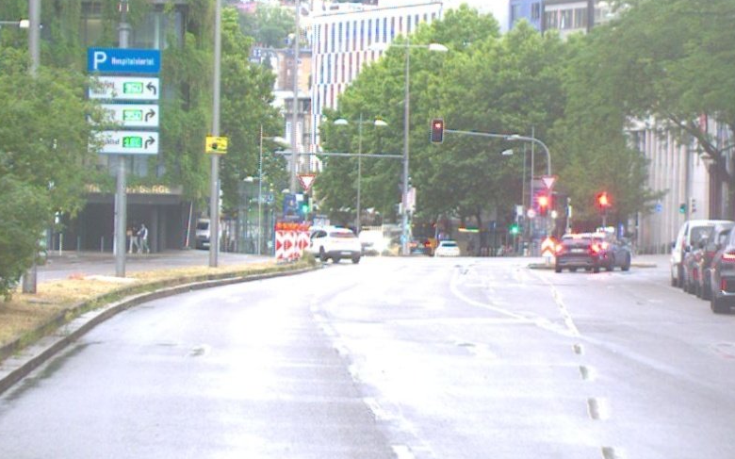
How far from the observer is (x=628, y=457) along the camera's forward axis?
22.3 meters

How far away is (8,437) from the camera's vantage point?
964 inches

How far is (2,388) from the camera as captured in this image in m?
27.8

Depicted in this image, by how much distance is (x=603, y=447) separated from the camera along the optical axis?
23193 mm

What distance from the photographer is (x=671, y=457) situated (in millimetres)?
22277
